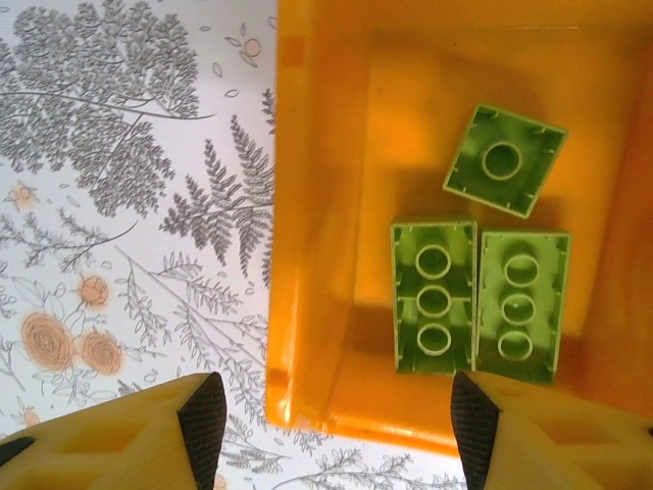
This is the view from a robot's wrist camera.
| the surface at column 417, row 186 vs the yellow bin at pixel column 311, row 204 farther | the surface at column 417, row 186 |
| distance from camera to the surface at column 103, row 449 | 6.9 cm |
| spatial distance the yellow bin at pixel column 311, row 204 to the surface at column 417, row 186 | 7.6 cm |
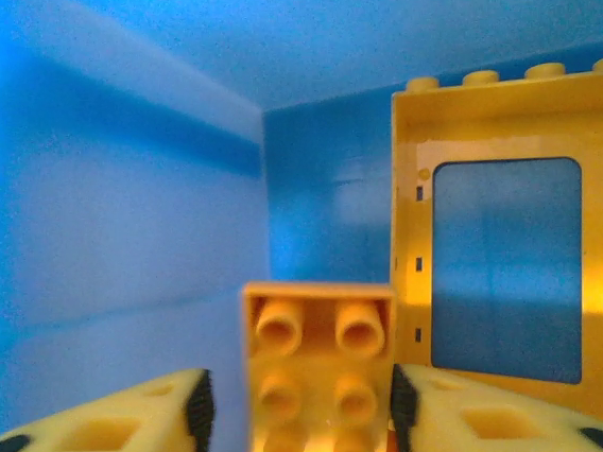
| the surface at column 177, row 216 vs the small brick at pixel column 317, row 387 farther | the surface at column 177, row 216 |
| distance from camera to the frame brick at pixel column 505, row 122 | 13.4 cm |
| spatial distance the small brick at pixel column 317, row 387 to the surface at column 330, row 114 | 10.8 cm |
